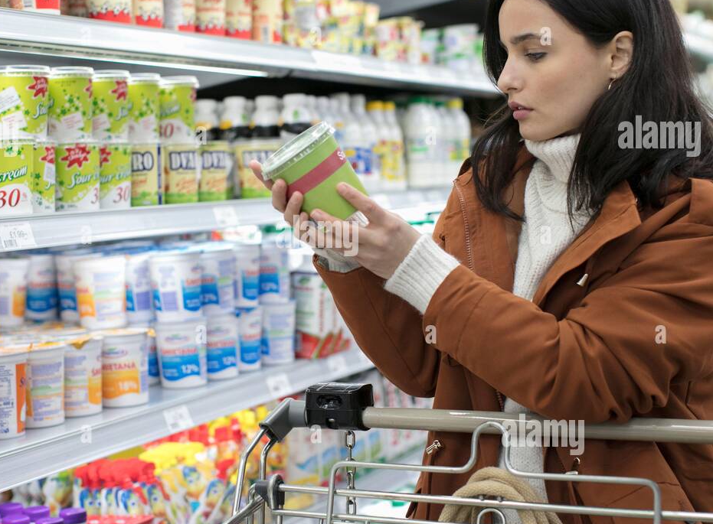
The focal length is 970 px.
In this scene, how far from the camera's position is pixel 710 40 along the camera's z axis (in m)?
5.52

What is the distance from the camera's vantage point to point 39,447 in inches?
71.0

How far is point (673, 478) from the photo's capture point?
132 centimetres

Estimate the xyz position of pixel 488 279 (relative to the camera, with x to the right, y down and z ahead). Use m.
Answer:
(0.19, 0.03, 1.42)

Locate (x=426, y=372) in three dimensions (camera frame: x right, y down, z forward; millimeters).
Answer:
(108, 171, 1502)

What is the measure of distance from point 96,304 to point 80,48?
0.57 metres

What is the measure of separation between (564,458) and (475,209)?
1.28ft

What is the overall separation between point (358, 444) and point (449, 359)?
157 cm

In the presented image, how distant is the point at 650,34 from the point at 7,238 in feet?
3.64

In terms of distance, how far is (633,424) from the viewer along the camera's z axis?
1.27 meters

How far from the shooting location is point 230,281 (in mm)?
2403

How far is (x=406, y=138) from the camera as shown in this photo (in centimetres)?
330

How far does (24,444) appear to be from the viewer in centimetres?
177

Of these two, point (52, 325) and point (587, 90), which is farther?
point (52, 325)

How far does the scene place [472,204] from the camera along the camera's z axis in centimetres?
148

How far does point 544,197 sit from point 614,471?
15.9 inches

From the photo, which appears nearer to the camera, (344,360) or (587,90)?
(587,90)

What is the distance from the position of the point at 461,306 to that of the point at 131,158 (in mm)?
1109

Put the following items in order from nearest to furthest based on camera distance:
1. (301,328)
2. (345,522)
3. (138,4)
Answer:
(345,522) → (138,4) → (301,328)

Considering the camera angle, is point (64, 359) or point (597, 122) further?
point (64, 359)

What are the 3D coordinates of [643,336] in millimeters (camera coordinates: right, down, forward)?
(361, 95, 1241)

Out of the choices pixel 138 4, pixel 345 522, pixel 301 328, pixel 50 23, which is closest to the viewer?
pixel 345 522

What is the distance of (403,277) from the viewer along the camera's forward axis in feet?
4.17
